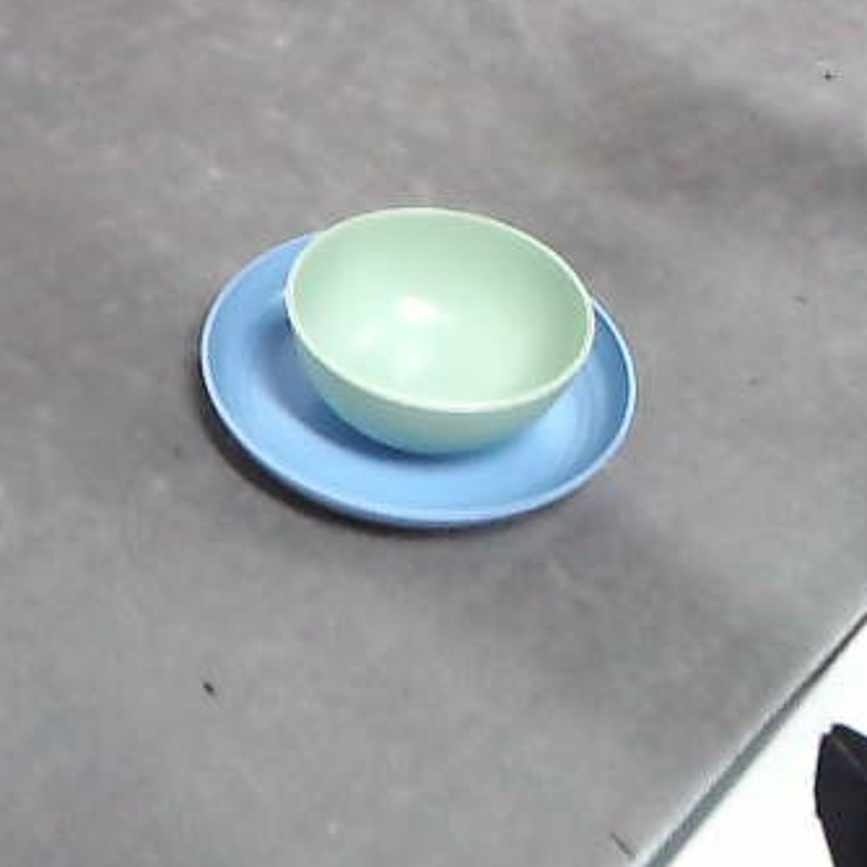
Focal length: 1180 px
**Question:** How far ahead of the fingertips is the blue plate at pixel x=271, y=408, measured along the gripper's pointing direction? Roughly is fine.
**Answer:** 40 cm.

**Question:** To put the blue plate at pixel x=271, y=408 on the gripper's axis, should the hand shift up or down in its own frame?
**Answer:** Down.

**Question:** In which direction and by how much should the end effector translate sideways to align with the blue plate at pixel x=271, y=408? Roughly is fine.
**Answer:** 5 cm left.

